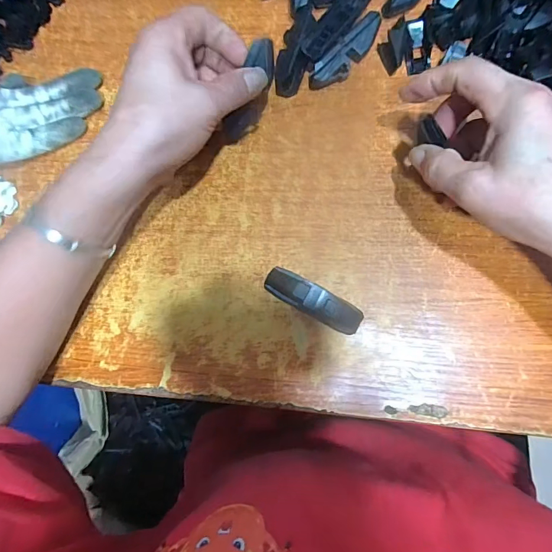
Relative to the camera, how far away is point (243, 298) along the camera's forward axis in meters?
0.299

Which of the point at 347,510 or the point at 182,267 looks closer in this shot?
the point at 347,510

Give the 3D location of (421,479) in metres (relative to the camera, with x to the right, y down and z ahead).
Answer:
(0.099, 0.138, 0.265)

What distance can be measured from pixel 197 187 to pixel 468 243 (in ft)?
0.705

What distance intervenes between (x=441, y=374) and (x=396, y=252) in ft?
0.306

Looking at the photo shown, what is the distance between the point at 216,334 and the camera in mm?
296

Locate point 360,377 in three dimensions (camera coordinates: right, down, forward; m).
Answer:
(0.061, 0.074, 0.281)

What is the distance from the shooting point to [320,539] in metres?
0.214

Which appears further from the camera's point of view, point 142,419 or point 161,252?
point 142,419

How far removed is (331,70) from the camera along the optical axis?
31.0cm

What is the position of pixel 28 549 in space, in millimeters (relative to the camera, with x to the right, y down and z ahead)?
(-124, 137, 196)

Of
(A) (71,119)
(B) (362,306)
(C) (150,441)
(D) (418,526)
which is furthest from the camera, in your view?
(C) (150,441)

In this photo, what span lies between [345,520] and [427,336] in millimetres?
132

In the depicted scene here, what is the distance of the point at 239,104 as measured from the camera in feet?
0.885

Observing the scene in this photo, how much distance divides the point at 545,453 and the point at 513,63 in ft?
2.849

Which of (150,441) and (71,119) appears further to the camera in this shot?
(150,441)

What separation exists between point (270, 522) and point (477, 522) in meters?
0.116

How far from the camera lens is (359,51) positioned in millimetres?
313

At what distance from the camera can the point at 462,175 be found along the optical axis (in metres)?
0.226

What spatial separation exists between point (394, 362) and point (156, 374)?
177 millimetres

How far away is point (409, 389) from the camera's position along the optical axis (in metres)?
0.276

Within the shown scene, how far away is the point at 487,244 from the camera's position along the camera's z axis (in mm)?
286

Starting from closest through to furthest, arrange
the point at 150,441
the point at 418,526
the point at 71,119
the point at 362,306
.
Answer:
the point at 418,526 → the point at 362,306 → the point at 71,119 → the point at 150,441
